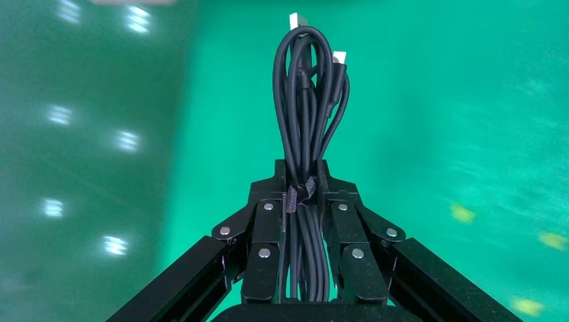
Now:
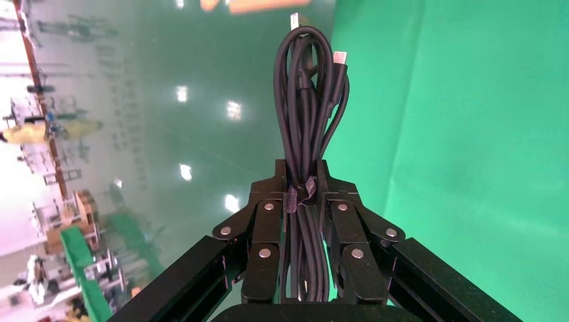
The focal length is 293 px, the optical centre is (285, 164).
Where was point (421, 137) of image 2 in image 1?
[271, 148]
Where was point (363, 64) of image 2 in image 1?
[220, 74]
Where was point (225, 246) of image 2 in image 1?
on the gripper
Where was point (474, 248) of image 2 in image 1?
hidden
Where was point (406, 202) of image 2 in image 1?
hidden
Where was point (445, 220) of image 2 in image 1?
hidden
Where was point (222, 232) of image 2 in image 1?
on the gripper
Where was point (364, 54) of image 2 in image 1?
[222, 65]
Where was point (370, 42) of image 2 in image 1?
[227, 54]
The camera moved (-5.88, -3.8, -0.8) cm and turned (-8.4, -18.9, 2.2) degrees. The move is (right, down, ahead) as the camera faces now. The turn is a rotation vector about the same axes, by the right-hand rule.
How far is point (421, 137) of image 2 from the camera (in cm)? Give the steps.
Match in image 1: (271, 148)
Lens distortion: small
Corrected for the turn = (271, 148) rotated by (8.4, 18.9, -2.2) degrees = (369, 101)
Parallax in x = 369 - 421 = -52 px
Pixels from centre = 369 - 285 = 84 px
Depth = (focal length * move right - pixels from centre * move ahead) / parallax = (293 * (-5.88) - 84 * (-0.8)) / (-52) = (-1722.84 - (-67.2)) / (-52) = -1655.64 / (-52) = 31.8 cm
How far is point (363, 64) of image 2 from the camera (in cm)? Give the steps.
Match in image 1: (220, 74)
Lens distortion: small
Corrected for the turn = (220, 74) rotated by (8.4, 18.9, -2.2) degrees = (313, 27)
Parallax in x = 313 - 363 = -50 px
Pixels from centre = 313 - 285 = 28 px
Depth = (focal length * move right - pixels from centre * move ahead) / parallax = (293 * (-5.88) - 28 * (-0.8)) / (-50) = (-1722.84 - (-22.4)) / (-50) = -1700.44 / (-50) = 34.0 cm
